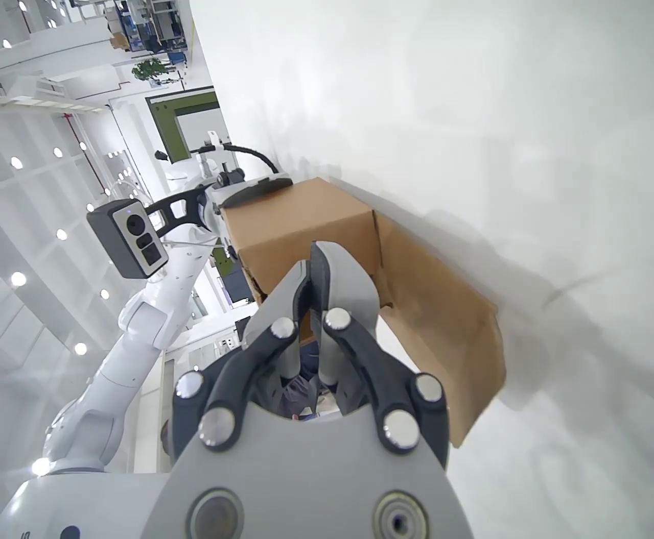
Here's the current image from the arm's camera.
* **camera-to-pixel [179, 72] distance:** 4.62 metres
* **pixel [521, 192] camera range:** 0.07 metres
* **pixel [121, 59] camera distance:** 4.04 metres
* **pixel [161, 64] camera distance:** 4.40 metres
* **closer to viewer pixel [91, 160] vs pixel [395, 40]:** pixel [395, 40]
